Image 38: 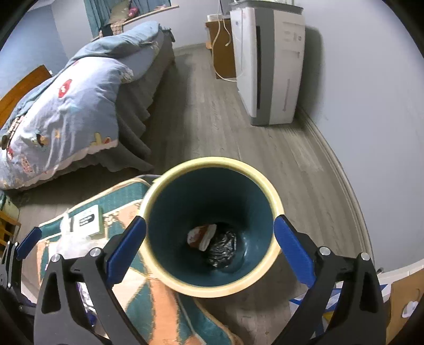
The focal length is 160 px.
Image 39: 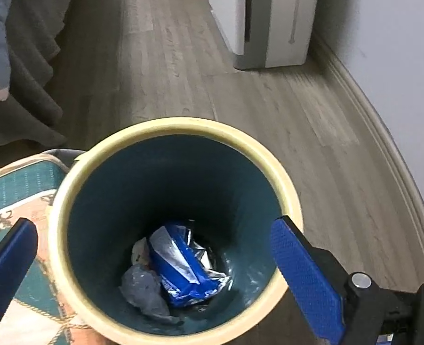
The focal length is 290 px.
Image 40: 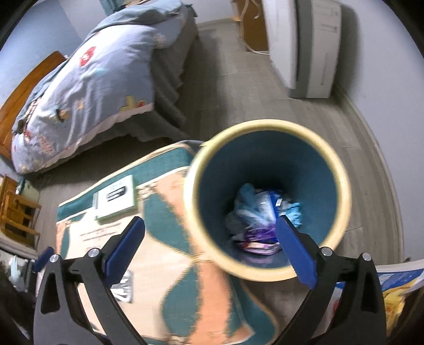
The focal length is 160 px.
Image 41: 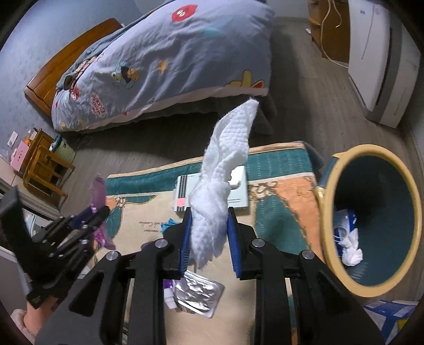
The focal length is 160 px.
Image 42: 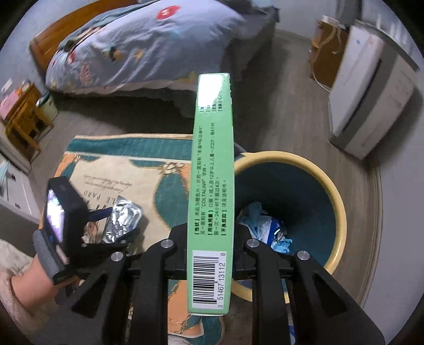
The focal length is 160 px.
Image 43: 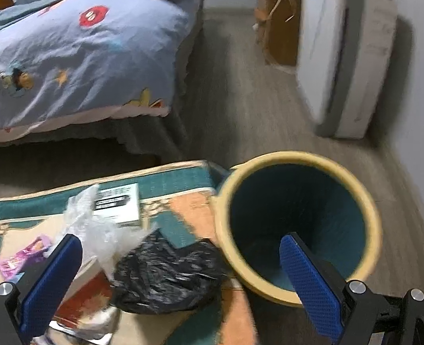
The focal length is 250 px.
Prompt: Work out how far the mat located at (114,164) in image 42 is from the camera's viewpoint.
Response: 34.0 centimetres

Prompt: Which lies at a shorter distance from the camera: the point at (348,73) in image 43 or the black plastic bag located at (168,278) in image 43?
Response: the black plastic bag located at (168,278) in image 43

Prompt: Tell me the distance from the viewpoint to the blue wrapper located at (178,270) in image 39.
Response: 43.1 centimetres

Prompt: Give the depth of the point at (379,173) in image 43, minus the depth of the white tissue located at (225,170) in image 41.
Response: 60.7 centimetres

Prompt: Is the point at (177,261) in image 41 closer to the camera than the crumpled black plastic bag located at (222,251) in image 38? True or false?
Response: true

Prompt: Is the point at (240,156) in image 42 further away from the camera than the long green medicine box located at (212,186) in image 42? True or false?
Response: true

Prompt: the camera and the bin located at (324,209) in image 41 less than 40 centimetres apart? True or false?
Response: true

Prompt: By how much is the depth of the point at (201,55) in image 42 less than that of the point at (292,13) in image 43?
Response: 74.8 centimetres

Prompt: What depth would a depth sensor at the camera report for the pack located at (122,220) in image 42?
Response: 24.2 centimetres

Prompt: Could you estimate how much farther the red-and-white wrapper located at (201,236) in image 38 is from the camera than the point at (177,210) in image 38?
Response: 7.3 centimetres

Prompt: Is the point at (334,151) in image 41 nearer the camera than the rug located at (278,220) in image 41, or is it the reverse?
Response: the rug located at (278,220) in image 41

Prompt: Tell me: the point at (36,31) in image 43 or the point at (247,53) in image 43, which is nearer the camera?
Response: the point at (36,31) in image 43

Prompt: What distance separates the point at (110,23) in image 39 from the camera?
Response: 96.9 centimetres

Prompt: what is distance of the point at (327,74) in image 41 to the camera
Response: 64.9 centimetres

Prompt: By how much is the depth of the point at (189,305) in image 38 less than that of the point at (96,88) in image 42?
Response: 37.6 centimetres

